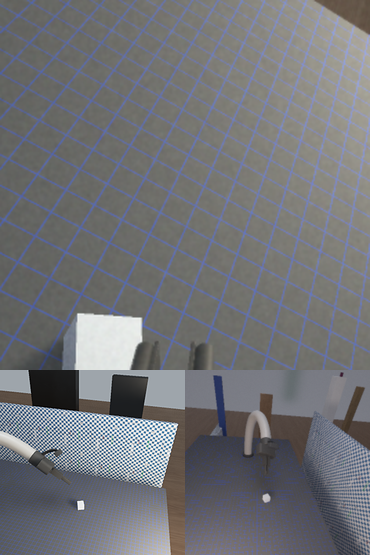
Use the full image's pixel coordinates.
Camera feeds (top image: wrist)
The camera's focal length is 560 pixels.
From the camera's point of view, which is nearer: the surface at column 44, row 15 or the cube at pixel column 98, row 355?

cube at pixel column 98, row 355

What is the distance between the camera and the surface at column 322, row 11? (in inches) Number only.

21.9

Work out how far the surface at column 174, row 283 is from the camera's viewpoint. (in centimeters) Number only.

31.9

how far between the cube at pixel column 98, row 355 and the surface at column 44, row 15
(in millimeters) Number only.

254

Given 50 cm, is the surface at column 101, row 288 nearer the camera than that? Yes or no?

yes

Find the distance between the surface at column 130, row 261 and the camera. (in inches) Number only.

12.5

